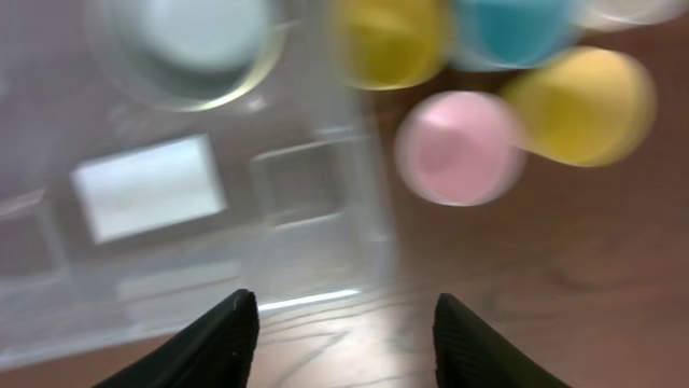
From where the camera stands, is the bowl at pixel [199, 43] or the spot at pixel [617, 88] closer? -> The spot at pixel [617, 88].
Straight-line distance, the wall at pixel [322, 184] to the bowl at pixel [199, 43]? (in millimeters) -> About 159 mm.
Which is farther away in this picture, the spot at pixel [490, 132] or the spot at pixel [547, 298]? -> The spot at pixel [547, 298].
